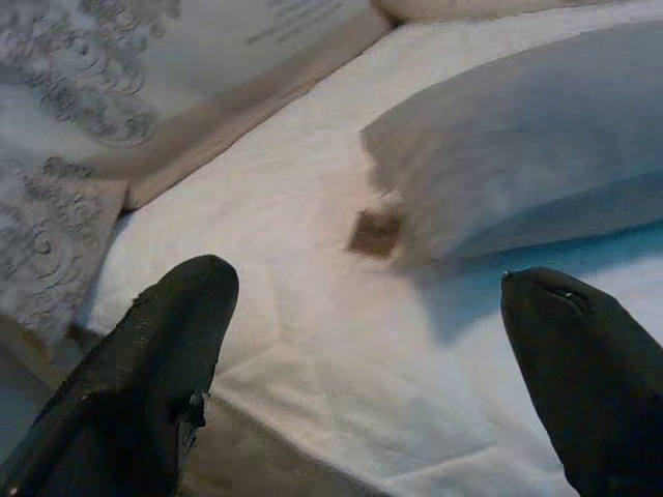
The small brown tag at (375, 233) has a depth from the camera of 36 centimetres.
The small brown tag at (375, 233) and the spot at pixel (529, 475) are 21 centimetres apart.
For the spot at pixel (346, 74) versus the spot at pixel (88, 48), closer to the camera is the spot at pixel (88, 48).
